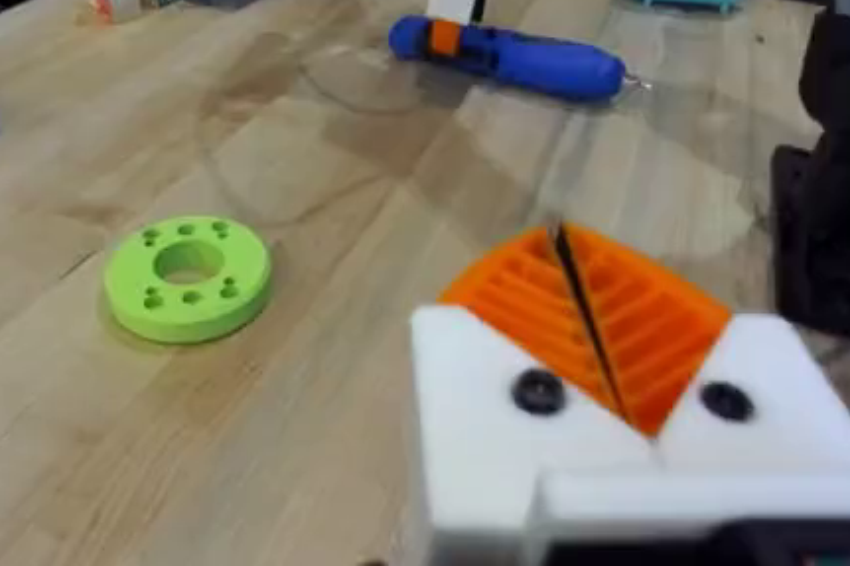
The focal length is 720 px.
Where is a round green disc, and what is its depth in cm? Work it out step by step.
Pixel: (188, 267)
Opposite edges: (105, 280), (269, 280)
Span in pixels = 269 − 105 = 164 px
Real span ≈ 8.5 cm
Depth = focal length × real span ÷ span in pixels = 720 × 8.5 ÷ 164 = 37.3 cm
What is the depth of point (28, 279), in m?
0.403
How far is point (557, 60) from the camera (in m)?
0.591
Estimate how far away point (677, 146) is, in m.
0.561
